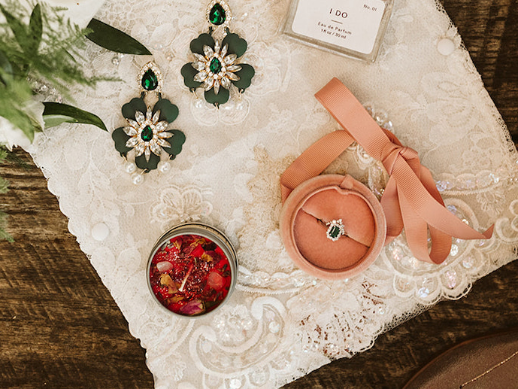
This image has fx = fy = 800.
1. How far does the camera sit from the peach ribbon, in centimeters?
About 43.2 cm from the camera.
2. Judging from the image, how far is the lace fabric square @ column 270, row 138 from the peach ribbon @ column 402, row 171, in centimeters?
The distance is about 7.5 cm.
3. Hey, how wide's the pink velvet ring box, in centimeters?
Around 5.6 cm, I'd say.
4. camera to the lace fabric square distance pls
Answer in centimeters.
The lace fabric square sits about 45.2 cm away.
